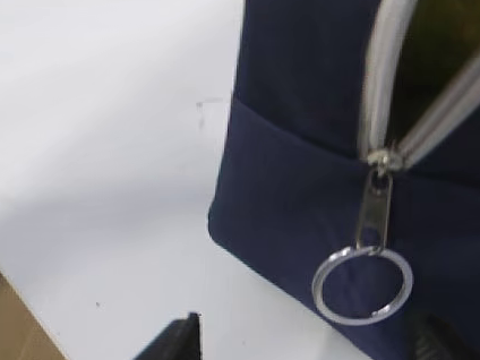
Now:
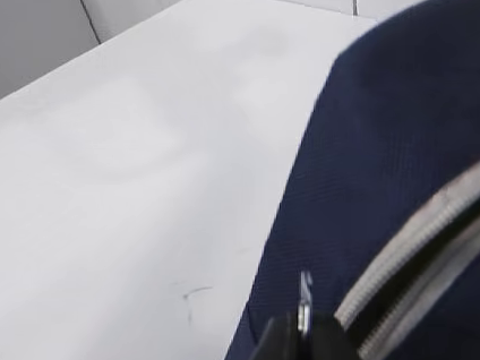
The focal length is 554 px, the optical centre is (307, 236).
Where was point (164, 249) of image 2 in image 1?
[182, 60]
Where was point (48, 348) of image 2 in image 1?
[32, 130]
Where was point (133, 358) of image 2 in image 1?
[128, 151]
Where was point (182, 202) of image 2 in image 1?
[211, 21]
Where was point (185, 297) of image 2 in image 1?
[198, 104]
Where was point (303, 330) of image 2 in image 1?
on the gripper
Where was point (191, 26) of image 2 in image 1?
out of view
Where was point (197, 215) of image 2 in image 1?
[225, 35]
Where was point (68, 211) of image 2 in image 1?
[81, 14]
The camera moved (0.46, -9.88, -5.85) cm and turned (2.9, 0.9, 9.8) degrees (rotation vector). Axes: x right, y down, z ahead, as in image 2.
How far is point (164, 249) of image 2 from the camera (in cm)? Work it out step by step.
Match in image 1: (182, 60)
Lens distortion: small
Corrected for the turn = (182, 60) rotated by (-2.9, -0.9, -9.8) degrees = (149, 114)
Parallax in y = 114 - 249 = -135 px
Pixels from centre = 114 - 236 = -122 px
Depth = (focal length * move down - pixels from centre * move ahead) / parallax = (554 * (-9.88) - (-122) * (-5.85)) / (-135) = (-5473.52 - 713.7) / (-135) = -6187.22 / (-135) = 45.8 cm
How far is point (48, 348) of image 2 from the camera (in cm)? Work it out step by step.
Match in image 1: (32, 130)
Lens distortion: small
Corrected for the turn = (32, 130) rotated by (-2.9, -0.9, -9.8) degrees = (11, 207)
Parallax in y = 207 - 348 = -141 px
Pixels from centre = 207 - 236 = -29 px
Depth = (focal length * move down - pixels from centre * move ahead) / parallax = (554 * (-9.88) - (-29) * (-5.85)) / (-141) = (-5473.52 - 169.65) / (-141) = -5643.17 / (-141) = 40.0 cm
